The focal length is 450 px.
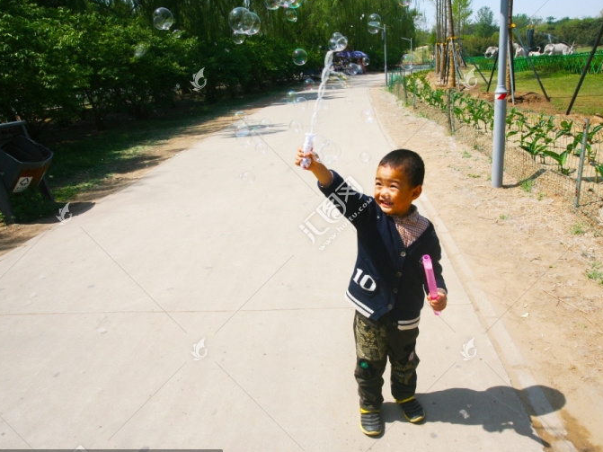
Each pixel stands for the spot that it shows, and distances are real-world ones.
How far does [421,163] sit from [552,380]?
1.88m

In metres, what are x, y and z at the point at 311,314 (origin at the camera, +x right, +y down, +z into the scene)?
(0.09, 0.78, 4.02)

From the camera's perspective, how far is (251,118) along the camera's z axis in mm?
18319

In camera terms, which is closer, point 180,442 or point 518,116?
point 180,442

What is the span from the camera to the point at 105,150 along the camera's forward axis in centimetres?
1296

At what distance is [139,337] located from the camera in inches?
154

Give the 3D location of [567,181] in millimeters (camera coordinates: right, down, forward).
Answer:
(4044, -682, 6582)

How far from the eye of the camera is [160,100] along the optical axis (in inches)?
795

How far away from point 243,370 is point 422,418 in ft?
4.35

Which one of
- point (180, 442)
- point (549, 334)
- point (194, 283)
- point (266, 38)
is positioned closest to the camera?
point (180, 442)

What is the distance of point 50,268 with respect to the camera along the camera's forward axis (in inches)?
215

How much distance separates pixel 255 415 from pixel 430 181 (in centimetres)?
574

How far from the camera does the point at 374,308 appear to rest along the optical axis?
2.45 metres

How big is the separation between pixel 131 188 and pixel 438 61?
2997cm

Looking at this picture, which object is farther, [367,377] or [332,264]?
[332,264]

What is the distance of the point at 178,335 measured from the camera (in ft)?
12.8

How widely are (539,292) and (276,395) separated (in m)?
2.56

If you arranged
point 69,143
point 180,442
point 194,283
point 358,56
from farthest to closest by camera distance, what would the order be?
1. point 69,143
2. point 358,56
3. point 194,283
4. point 180,442

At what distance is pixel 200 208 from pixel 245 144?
5915mm

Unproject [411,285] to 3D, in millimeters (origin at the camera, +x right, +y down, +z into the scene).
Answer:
(605, 325, 2460)

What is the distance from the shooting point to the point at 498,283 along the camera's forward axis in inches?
167

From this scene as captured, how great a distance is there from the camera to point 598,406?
2731mm

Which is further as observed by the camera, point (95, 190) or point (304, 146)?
point (95, 190)
